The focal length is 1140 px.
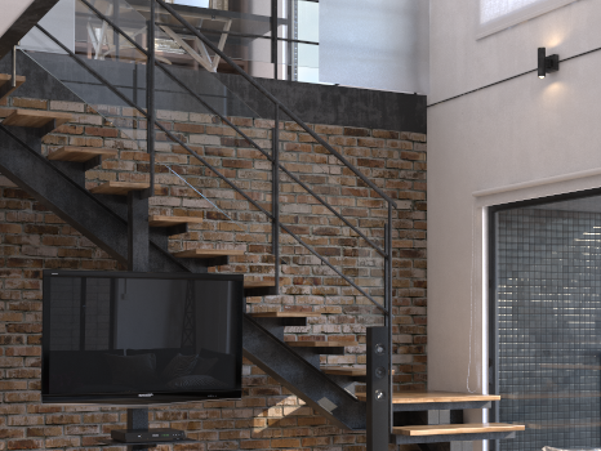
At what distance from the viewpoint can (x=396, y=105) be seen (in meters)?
8.56

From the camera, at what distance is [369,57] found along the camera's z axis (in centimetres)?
841

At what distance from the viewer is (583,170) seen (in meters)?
6.98

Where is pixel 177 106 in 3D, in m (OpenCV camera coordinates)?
(-0.72, -0.69, 6.74)

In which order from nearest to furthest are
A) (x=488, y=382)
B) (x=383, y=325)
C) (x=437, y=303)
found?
(x=383, y=325), (x=488, y=382), (x=437, y=303)

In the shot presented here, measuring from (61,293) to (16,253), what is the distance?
39.4 inches

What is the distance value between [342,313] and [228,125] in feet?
6.40

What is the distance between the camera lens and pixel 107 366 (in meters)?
6.43

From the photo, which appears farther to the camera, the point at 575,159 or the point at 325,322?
the point at 325,322

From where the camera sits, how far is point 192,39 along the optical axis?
7982 mm

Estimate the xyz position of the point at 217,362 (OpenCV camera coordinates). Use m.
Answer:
(-0.49, 0.81, 6.73)

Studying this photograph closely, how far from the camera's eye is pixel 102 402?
6.40m

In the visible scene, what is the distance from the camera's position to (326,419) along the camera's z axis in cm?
808

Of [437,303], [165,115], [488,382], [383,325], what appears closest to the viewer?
[165,115]

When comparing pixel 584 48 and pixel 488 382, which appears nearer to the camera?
pixel 584 48

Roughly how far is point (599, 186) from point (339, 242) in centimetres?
160

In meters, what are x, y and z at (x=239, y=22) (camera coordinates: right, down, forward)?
(-0.43, -1.42, 8.15)

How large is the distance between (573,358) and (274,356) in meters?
1.91

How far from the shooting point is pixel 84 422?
23.9ft

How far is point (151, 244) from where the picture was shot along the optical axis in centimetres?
710

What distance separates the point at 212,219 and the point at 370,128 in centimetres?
144

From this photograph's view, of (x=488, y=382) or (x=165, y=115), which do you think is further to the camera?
(x=488, y=382)

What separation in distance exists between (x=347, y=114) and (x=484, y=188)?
1154 mm
